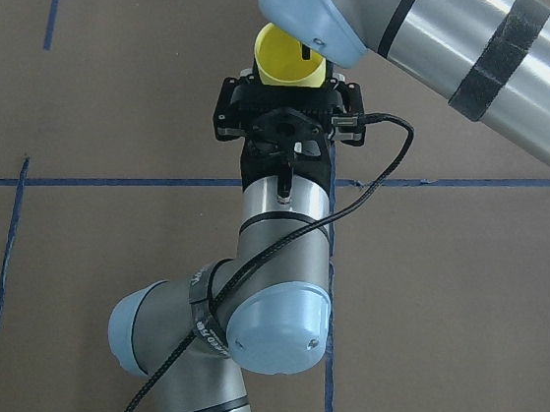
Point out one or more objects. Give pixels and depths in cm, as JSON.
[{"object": "yellow plastic cup", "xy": [279, 61], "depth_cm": 63.5}]
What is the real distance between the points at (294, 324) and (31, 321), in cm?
47.4
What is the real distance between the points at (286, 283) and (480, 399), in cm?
37.8
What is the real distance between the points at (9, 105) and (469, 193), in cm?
63.1
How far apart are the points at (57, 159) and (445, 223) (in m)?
0.513
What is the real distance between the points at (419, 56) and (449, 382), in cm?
48.7
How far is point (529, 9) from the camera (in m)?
0.390
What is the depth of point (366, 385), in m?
0.803
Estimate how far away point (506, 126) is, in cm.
41.6
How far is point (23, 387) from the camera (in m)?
0.798
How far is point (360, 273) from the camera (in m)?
0.854
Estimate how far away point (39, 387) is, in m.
0.798
